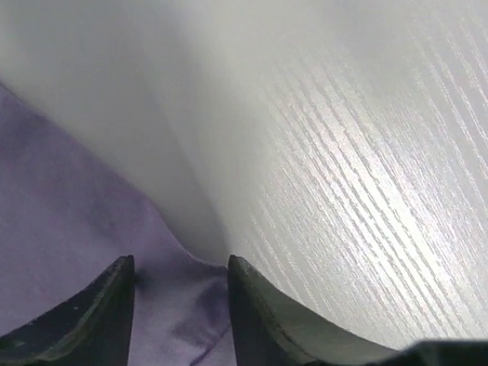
Q: how far are the fingertips from the lavender hem @ column 179, row 313?
a) 1 cm
b) 2 cm
b
